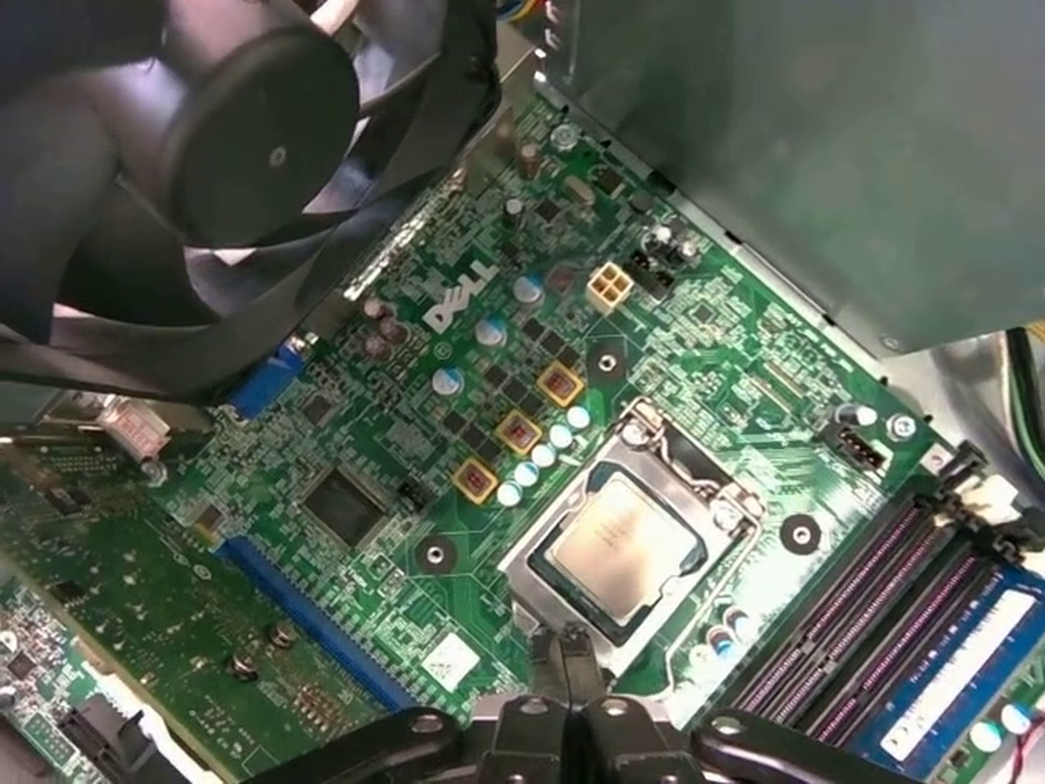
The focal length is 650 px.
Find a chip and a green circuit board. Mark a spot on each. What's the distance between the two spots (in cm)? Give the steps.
Chip: pixel (335, 502), depth ≈ 18.9 cm
Green circuit board: pixel (748, 376), depth ≈ 19.3 cm
Offset in the image plane ≈ 12.8 cm
Depth offset = 19.3 - 18.9 = 0.4 cm
Distance = √(offset in the image plane² + depth offset²) = √(12.8² + 0.4²) = 12.8 cm
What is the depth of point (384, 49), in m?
0.131
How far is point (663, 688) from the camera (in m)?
0.185
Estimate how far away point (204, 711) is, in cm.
12.3
